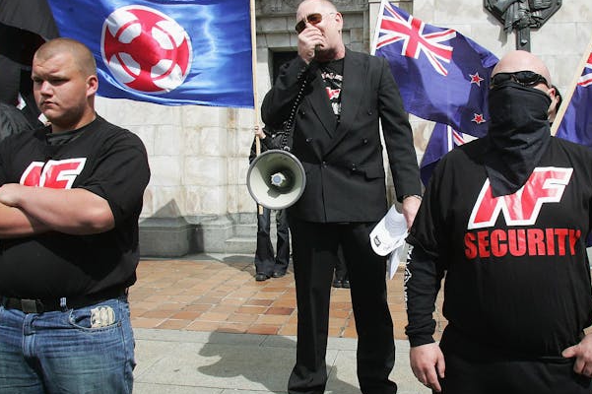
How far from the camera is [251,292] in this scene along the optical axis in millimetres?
6407

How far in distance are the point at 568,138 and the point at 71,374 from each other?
4519 mm

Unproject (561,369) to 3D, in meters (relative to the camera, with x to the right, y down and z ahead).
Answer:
(0.86, 0.56, 1.86)

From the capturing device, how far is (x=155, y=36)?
471 centimetres

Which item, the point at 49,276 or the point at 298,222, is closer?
the point at 49,276

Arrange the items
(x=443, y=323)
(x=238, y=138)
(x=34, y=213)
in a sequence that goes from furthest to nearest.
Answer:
1. (x=238, y=138)
2. (x=443, y=323)
3. (x=34, y=213)

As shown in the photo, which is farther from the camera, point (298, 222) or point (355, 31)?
point (355, 31)

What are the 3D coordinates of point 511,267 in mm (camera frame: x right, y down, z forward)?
(697, 228, 1874)

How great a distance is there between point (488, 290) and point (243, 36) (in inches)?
129

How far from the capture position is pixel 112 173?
6.78ft

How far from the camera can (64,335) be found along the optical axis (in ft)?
6.60

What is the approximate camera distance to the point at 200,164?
29.4ft

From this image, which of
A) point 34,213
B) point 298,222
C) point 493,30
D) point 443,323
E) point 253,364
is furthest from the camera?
point 493,30

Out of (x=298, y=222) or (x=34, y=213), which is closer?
(x=34, y=213)

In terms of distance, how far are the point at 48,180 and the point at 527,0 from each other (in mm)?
7282

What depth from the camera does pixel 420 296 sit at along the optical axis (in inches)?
82.3

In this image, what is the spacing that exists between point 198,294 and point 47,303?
432 centimetres

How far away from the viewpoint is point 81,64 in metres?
2.17

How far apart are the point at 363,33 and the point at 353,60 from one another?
20.5 ft

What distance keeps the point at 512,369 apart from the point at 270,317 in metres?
3.59

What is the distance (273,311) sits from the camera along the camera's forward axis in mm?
5514

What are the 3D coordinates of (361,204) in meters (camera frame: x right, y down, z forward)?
(0.34, 0.04, 3.02)

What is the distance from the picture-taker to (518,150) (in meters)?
1.95
